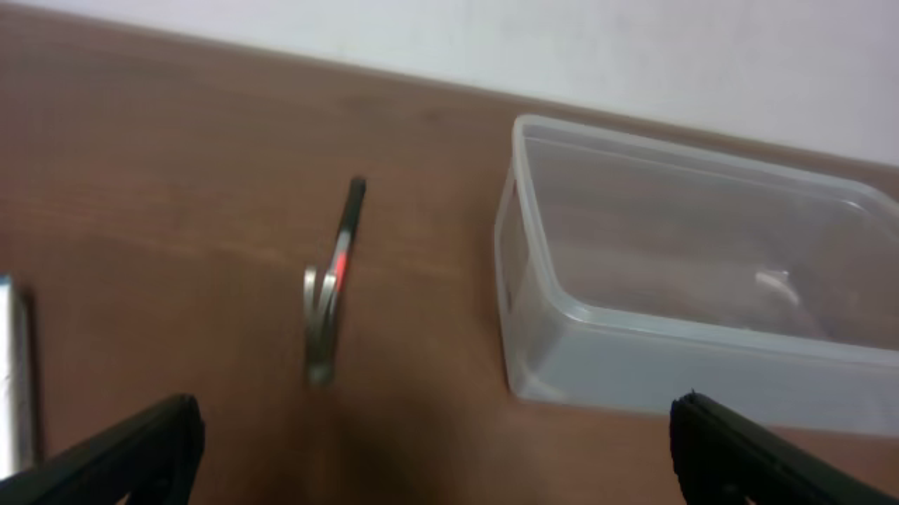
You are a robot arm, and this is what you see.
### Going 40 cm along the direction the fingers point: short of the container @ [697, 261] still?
No.

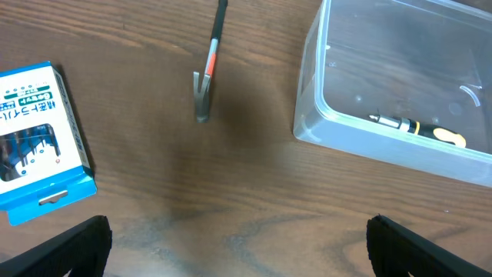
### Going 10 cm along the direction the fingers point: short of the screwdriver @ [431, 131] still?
Yes.

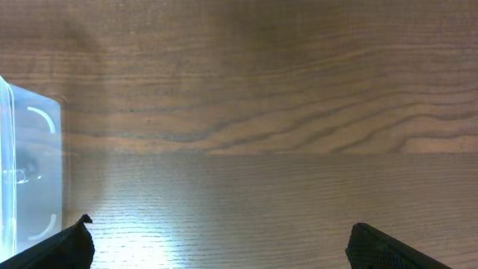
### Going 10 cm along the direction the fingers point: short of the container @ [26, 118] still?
Yes.

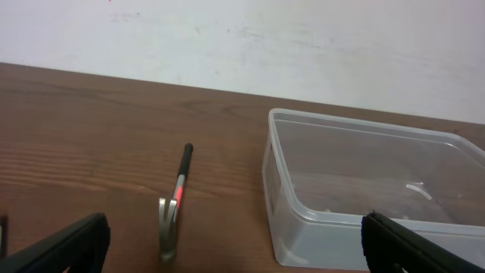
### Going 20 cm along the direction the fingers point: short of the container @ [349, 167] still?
Yes.

